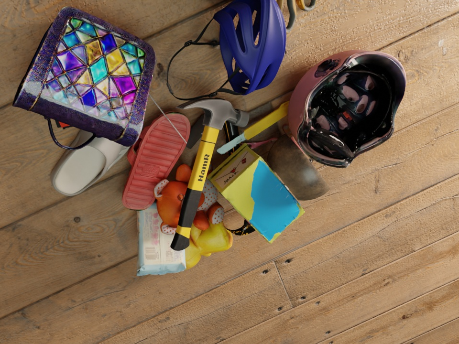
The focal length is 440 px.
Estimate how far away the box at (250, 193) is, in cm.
100.0
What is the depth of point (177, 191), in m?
0.934
